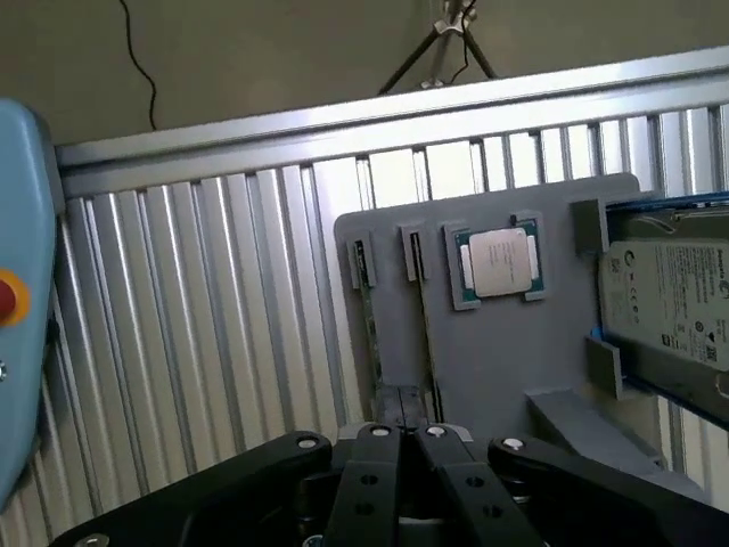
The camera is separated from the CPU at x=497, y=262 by 11.5 in.
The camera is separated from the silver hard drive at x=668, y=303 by 9.1 in.
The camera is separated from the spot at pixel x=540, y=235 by 11.5 in.
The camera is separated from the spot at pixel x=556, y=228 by 12.0 in.
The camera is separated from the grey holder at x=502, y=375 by 12.4 in.
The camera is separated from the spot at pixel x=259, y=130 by 12.3 in.
